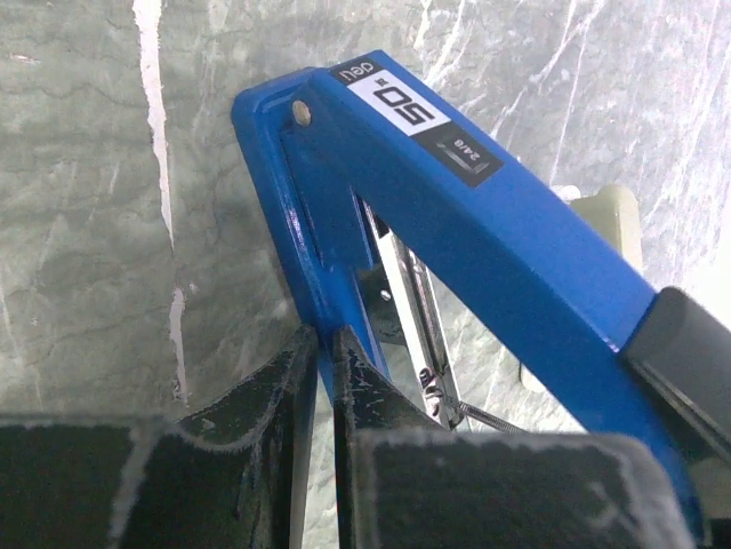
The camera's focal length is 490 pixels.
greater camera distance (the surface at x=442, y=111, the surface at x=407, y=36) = The surface at x=407, y=36
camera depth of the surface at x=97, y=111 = 10.1 cm
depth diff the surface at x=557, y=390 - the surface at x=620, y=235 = -11.7 cm
